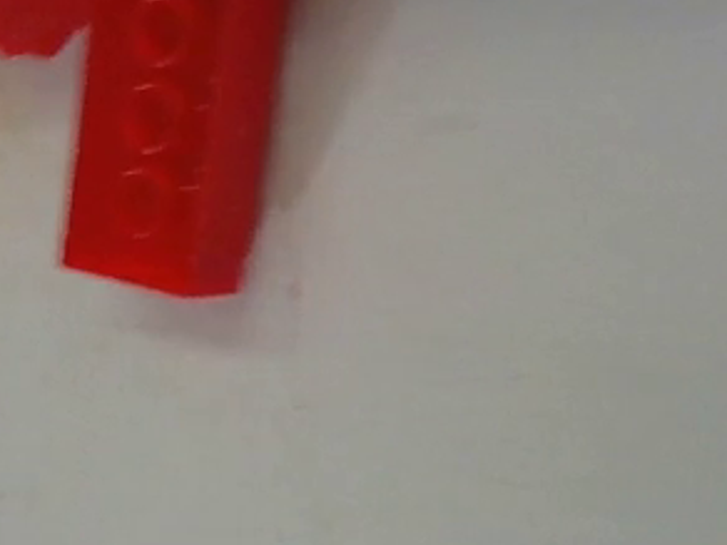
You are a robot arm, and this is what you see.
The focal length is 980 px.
Does the red brick at (173, 105) lie beyond 40 centimeters of the camera? (Y/N)
N
What's the distance from my viewpoint to point (16, 265)? Round it.
23 centimeters
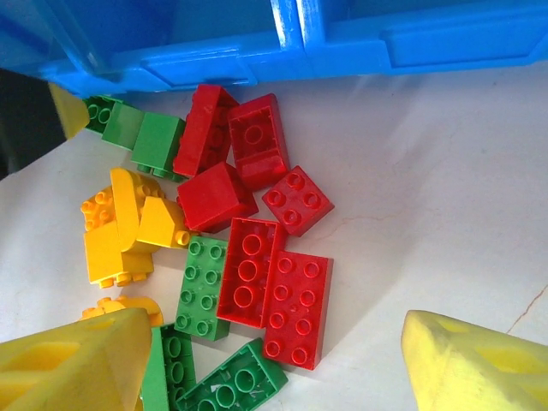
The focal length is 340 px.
Does point (150, 336) lie beyond 16 centimeters of the camera? (Y/N)
N
What's the distance from my viewpoint to the tabletop at (411, 214)? Round it.
20 centimeters
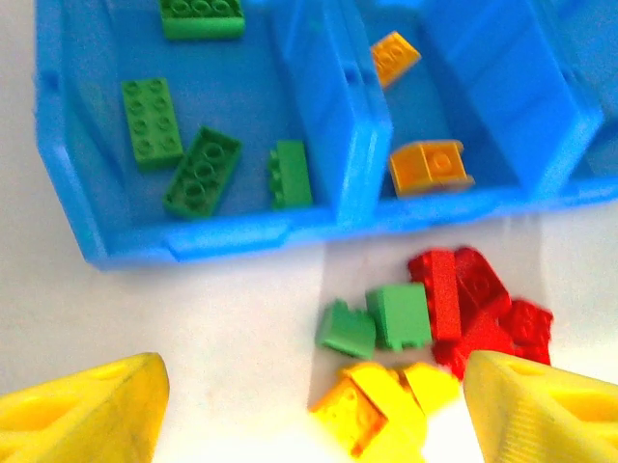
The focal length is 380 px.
Does point (176, 20) lie beyond 65 centimeters of the camera? (Y/N)
N
What's the distance from my viewpoint to point (485, 403)? Round it.
8 centimeters
